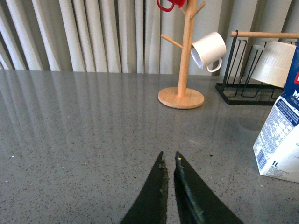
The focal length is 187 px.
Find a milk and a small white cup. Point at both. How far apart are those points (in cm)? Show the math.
Milk: at (280, 135), depth ≈ 25.8 cm
Small white cup: at (209, 50), depth ≈ 43.4 cm
Offset in the image plane ≈ 18.4 cm
Depth offset = 43.4 - 25.8 = 17.6 cm
Straight-line distance = √(offset in the image plane² + depth offset²) = √(18.4² + 17.6²) = 25.5 cm
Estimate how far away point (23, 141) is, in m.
0.34
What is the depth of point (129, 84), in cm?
61.8
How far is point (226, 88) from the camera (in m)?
0.62
